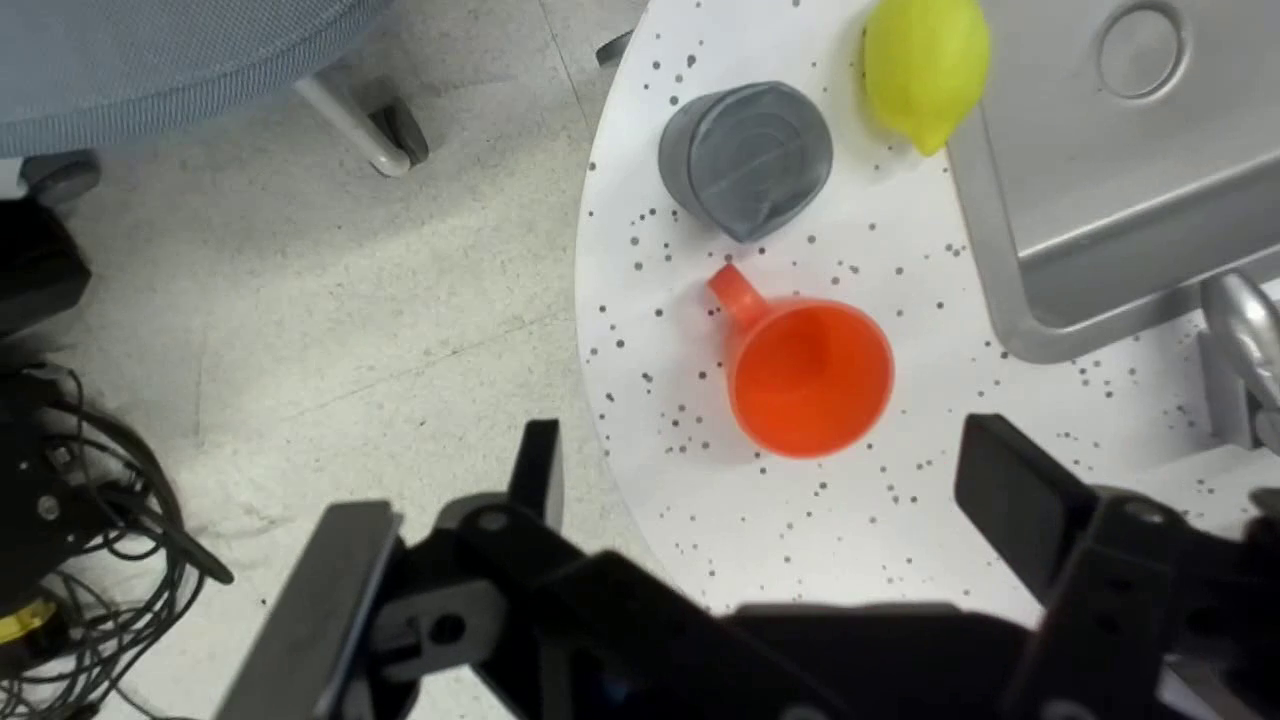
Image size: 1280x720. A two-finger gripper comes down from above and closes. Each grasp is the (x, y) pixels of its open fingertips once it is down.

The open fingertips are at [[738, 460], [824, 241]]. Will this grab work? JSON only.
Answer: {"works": true}

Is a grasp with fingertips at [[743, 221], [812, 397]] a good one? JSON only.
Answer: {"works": false, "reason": "blocked"}

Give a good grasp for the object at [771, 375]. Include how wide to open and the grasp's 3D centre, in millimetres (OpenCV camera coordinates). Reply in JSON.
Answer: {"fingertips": [[704, 420], [865, 277]], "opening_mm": 79, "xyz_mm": [53, -4, 271]}

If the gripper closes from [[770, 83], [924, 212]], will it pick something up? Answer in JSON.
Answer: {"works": false, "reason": "finger_hits_object"}

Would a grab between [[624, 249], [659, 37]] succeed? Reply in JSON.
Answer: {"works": false, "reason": "slips"}

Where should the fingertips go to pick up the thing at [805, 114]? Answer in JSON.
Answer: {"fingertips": [[719, 262], [756, 53]]}

